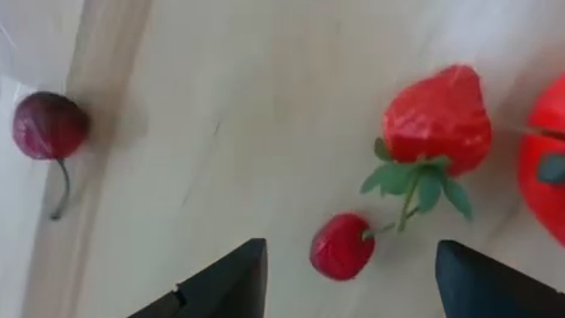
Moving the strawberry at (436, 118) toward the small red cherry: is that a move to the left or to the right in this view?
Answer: left
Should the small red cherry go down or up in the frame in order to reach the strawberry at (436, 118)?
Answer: up
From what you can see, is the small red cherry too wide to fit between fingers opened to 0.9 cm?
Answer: Yep.
